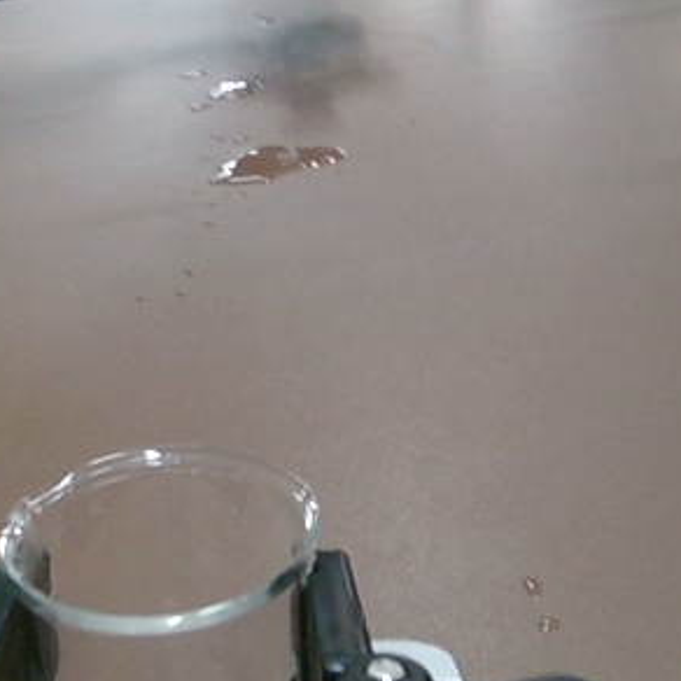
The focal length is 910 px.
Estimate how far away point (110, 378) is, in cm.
39.2
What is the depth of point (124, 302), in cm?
45.8
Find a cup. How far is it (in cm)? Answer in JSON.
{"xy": [159, 563], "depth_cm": 16.3}
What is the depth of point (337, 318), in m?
0.409
